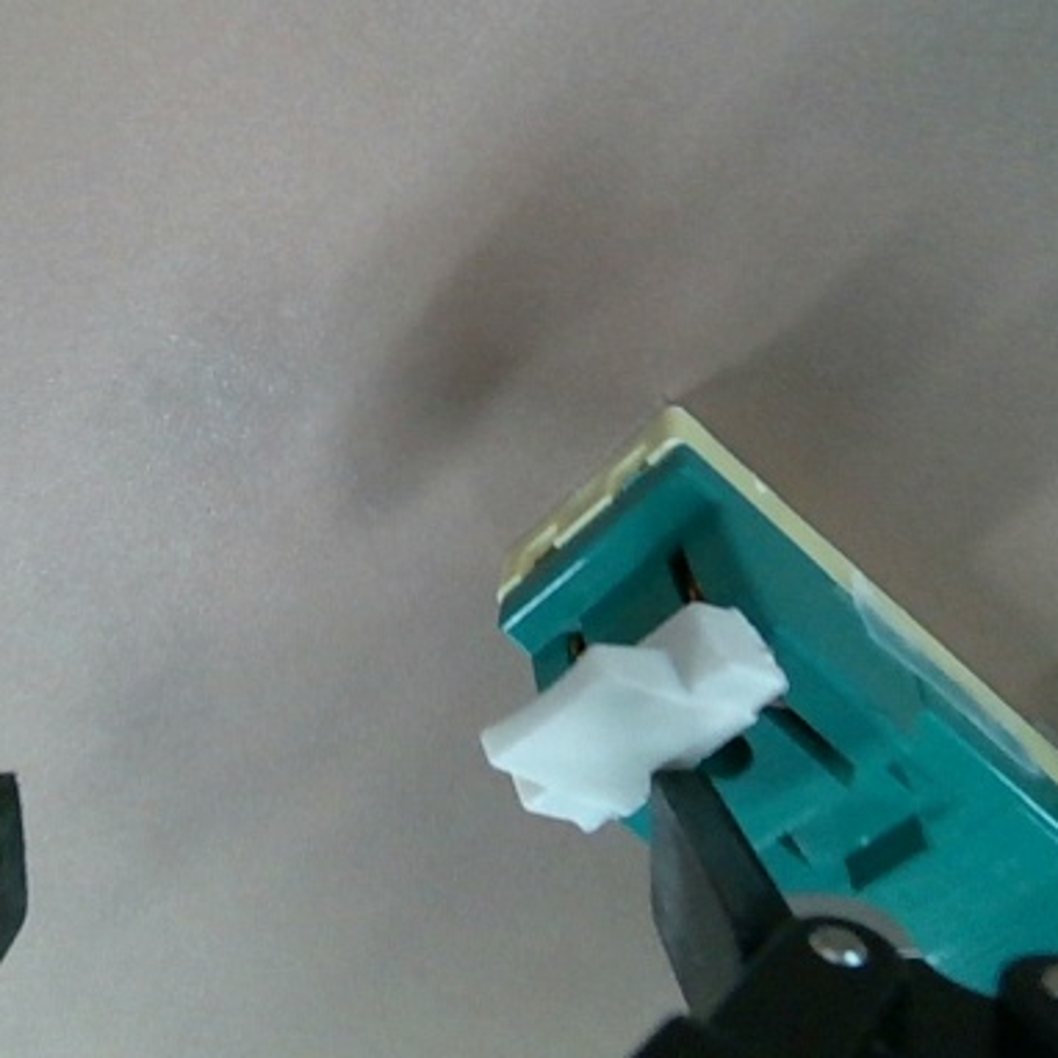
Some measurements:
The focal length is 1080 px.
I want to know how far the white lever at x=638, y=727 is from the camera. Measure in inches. ~5.6 inches.
